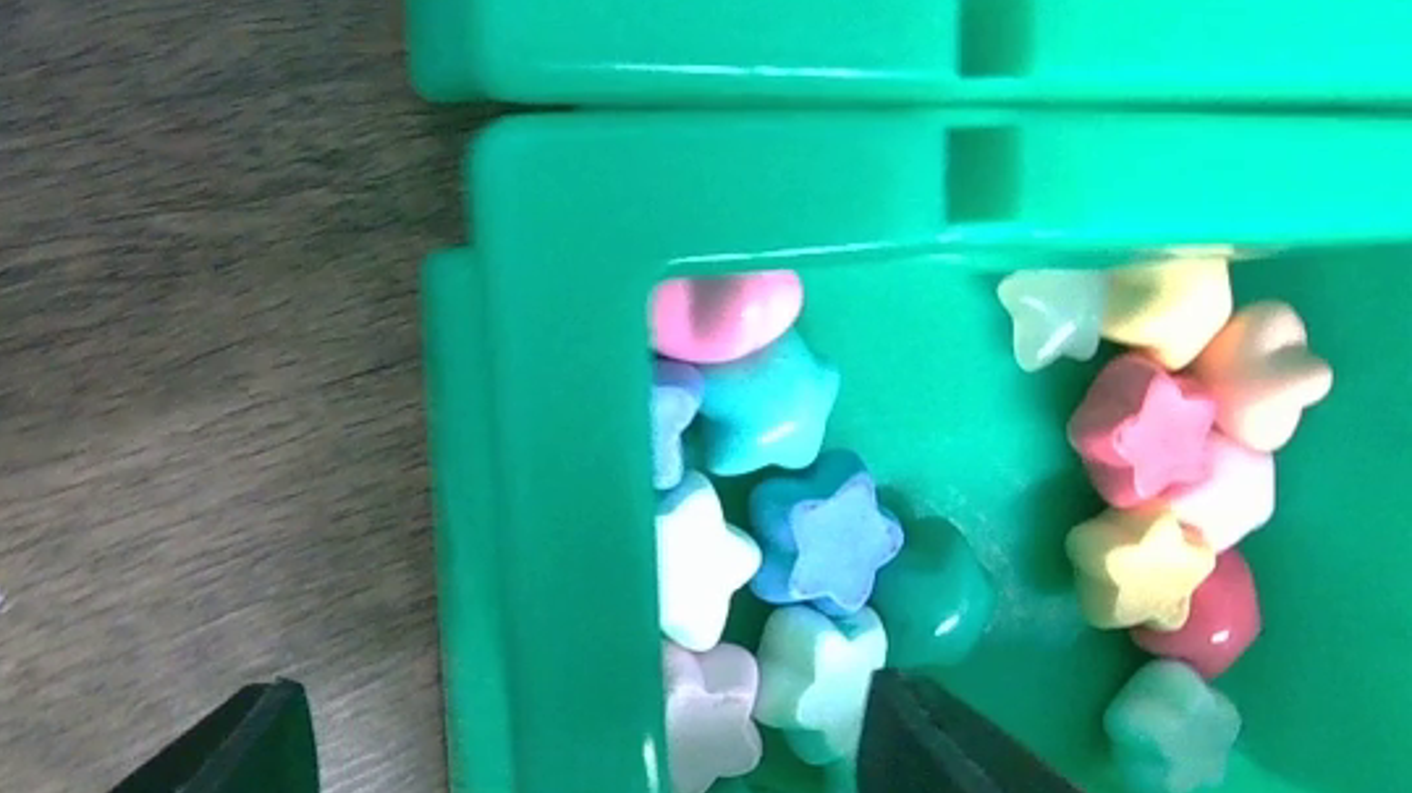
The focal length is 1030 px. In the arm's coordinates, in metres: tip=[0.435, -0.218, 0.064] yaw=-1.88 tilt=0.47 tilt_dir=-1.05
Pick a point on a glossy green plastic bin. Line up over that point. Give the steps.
Glossy green plastic bin: at (902, 213)
Where the gripper would land: (590, 741)
Gap right in the picture ≈ 0.014 m
Gap up in the picture ≈ 0.046 m
Picture right, in the arm's axes = (cos(yaw), sin(yaw)) = (cos(-1.88), sin(-1.88)) = (-0.304, -0.953)
Picture up, in the arm's axes = (-sin(yaw), cos(yaw)) = (0.953, -0.304)
Move = gap right × picture right + gap up × picture up = 0.014 × (-0.304, -0.953) + 0.046 × (0.953, -0.304) = (0.040, -0.027) m
New position = tip + move = (0.435, -0.218) + (0.040, -0.027) = (0.475, -0.245) m
Length of the move = √(0.040² + (-0.027)²) = 0.048 m
Lined up already (within 0.02 m)? 0.048 ≥ 0.02, so no
